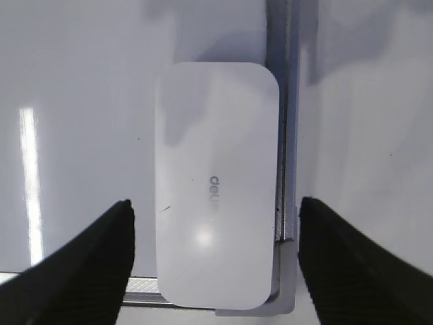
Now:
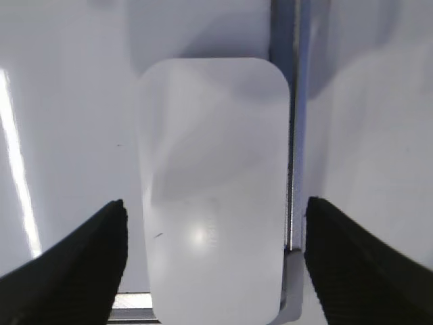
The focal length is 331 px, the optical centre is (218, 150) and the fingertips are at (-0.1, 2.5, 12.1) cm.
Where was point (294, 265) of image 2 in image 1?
[287, 254]
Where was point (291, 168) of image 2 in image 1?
[284, 164]
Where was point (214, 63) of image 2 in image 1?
[219, 66]
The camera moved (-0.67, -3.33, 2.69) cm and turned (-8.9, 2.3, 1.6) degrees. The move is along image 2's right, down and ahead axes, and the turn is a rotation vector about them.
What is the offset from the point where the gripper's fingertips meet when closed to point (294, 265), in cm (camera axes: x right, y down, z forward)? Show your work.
Same point in image 1: (287, 254)
Lens distortion: small
With the camera's turn undone = (287, 254) rotated by (8.9, -2.3, -1.6) degrees = (273, 197)
Parallax in y = 197 - 265 = -68 px
Pixels from centre = 197 - 150 = 47 px
Depth = (focal length * move down - pixels from centre * move ahead) / parallax = (331 * (-3.33) - 47 * 2.69) / (-68) = (-1102.23 - 126.43) / (-68) = -1228.66 / (-68) = 18.1 cm
Right of the camera = (x - centre x) * depth / focal length = (294 - 218) * 18.1 / 331 = 4.2 cm
Down from the camera = (y - centre y) * depth / focal length = (265 - 150) * 18.1 / 331 = 6.3 cm
From the fingertips = (right, down, depth) - fingertips = (4.2, 6.3, 18.1) - (-0.1, 2.5, 12.1) = (4.3, 3.8, 6.0) cm
If I closed now, would that point be between the fingertips? no
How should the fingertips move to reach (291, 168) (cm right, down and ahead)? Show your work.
Same point in image 1: (284, 164)
Lens distortion: small
With the camera's turn undone = (284, 164) rotated by (8.9, -2.3, -1.6) degrees = (270, 111)
Parallax in y = 111 - 168 = -57 px
Pixels from centre = 111 - 150 = -39 px
Depth = (focal length * move down - pixels from centre * move ahead) / parallax = (331 * (-3.33) - (-39) * 2.69) / (-57) = (-1102.23 - (-104.91)) / (-57) = -997.32 / (-57) = 17.5 cm
Right of the camera = (x - centre x) * depth / focal length = (291 - 218) * 17.5 / 331 = 3.9 cm
Down from the camera = (y - centre y) * depth / focal length = (168 - 150) * 17.5 / 331 = 1.0 cm
From the fingertips = (right, down, depth) - fingertips = (3.9, 1.0, 17.5) - (-0.1, 2.5, 12.1) = (4.0, -1.5, 5.4) cm
If I closed now, would that point be between the fingertips? no
